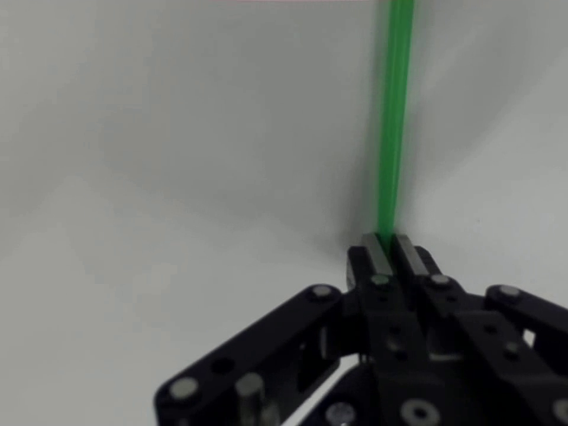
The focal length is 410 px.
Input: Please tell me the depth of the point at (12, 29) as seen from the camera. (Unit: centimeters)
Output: 15.5 centimeters
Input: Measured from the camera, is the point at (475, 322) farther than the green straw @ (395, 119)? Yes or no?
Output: no
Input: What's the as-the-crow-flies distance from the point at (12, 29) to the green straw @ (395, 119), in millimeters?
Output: 145 millimeters
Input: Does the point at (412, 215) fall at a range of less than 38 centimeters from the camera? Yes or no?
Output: yes
